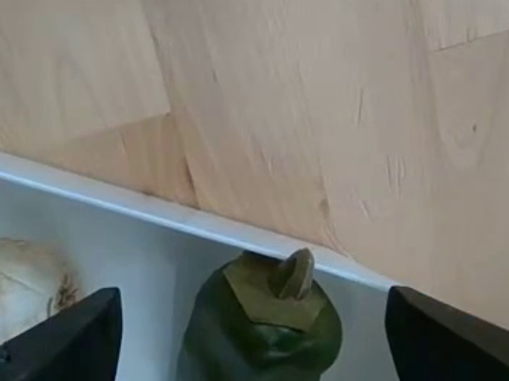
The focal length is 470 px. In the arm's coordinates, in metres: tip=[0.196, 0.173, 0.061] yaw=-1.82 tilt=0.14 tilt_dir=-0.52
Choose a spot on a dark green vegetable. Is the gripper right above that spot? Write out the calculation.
Dark green vegetable: pixel (263, 336)
Where the gripper would land: (261, 299)
Error right in the image ≈ 0.000 m
Error up in the image ≈ -0.008 m
Image right, in the arm's axes = (cos(yaw), sin(yaw)) = (cos(-1.82), sin(-1.82)) = (-0.247, -0.969)
Image up, in the arm's axes = (-sin(yaw), cos(yaw)) = (0.969, -0.247)
Move = error right × image right + error up × image up = 0.000 × (-0.247, -0.969) + (-0.008) × (0.969, -0.247) = (-0.008, 0.002) m
New position = tip + move = (0.196, 0.173) + (-0.008, 0.002) = (0.188, 0.175) m
Distance to move = √((-0.008)² + 0.002²) = 0.008 m
Lined up (within 0.02 m)? 0.008 < 0.02, so yes
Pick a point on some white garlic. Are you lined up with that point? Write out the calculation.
White garlic: pixel (7, 288)
Where the gripper would land: (261, 299)
Error right in the image ≈ -0.067 m
Error up in the image ≈ -0.001 m
Image right, in the arm's axes = (cos(yaw), sin(yaw)) = (cos(-1.82), sin(-1.82)) = (-0.247, -0.969)
Image up, in the arm's axes = (-sin(yaw), cos(yaw)) = (0.969, -0.247)
Move = error right × image right + error up × image up = -0.067 × (-0.247, -0.969) + (-0.001) × (0.969, -0.247) = (0.016, 0.065) m
New position = tip + move = (0.196, 0.173) + (0.016, 0.065) = (0.212, 0.238) m
Distance to move = √(0.016² + 0.065²) = 0.067 m
Lined up (within 0.02 m)? 0.067 ≥ 0.02, so no
